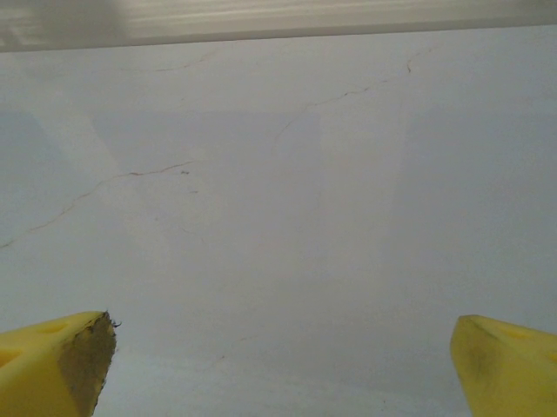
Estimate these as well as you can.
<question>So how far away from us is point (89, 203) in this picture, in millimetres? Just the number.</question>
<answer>248</answer>
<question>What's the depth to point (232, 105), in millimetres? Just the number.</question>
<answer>309</answer>
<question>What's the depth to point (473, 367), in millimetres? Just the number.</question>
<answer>85</answer>
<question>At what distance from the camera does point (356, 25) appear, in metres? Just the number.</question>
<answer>0.389</answer>
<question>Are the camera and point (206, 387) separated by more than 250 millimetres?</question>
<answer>no</answer>
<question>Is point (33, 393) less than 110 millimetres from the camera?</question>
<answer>yes</answer>
